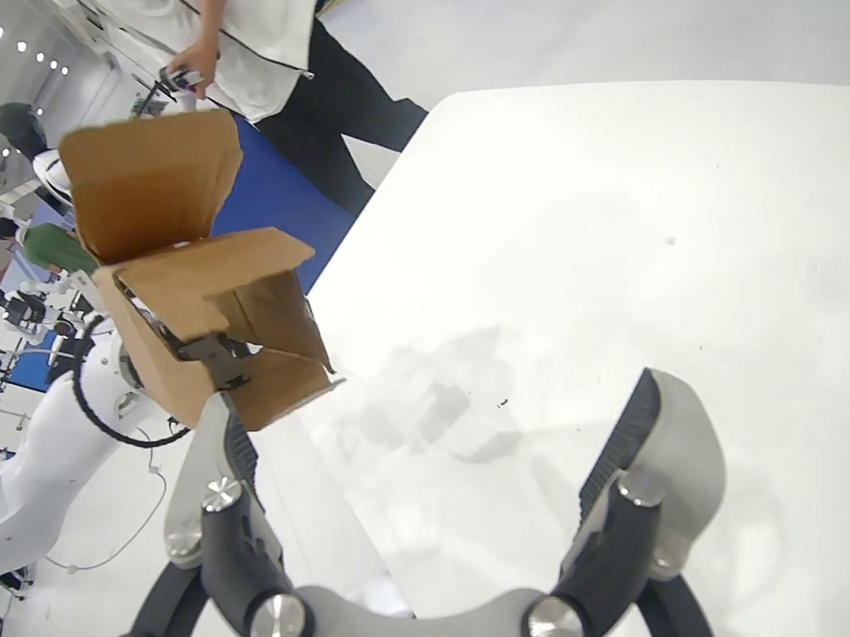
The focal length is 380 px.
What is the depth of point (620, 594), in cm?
6.2
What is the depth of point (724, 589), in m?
0.234
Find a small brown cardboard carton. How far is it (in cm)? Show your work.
Location: (152, 184)
Opposite edges: (136, 120), (274, 419)
Size in the image = √((274 − 136)² + (419 − 120)²) = 329 px
True size ≈ 15.7 cm
Distance = focal length × true size / size in the image = 380 × 15.7 / 329 = 18.1 cm
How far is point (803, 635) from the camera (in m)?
0.204
